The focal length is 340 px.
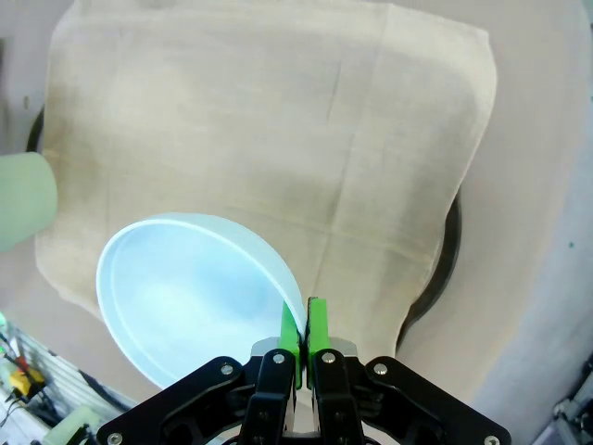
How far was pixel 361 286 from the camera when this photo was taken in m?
0.270

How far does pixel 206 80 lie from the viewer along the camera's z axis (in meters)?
0.246

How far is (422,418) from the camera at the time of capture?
8.4 cm

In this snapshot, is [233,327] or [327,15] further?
[327,15]

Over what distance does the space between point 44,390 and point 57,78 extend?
81.2cm

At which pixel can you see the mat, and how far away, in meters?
[278, 120], 0.248 meters

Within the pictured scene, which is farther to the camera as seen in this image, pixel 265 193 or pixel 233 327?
pixel 265 193

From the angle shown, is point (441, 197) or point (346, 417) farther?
point (441, 197)

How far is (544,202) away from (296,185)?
21.4 cm

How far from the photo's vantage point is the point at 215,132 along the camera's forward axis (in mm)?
259

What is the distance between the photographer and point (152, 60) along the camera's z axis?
0.805 ft

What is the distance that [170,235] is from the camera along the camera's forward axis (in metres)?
0.150

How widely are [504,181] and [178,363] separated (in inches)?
10.65

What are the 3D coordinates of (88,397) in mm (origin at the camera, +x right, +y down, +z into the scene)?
(-500, 394, 611)

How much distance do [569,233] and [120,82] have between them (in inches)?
58.72

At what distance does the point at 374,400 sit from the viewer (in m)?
0.098

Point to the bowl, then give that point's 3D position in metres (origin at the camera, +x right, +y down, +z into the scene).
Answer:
(195, 297), at (-0.055, 0.035, 0.167)

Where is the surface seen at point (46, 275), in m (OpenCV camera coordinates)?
(-0.294, 0.053, 0.309)

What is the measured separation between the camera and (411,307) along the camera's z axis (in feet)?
0.828
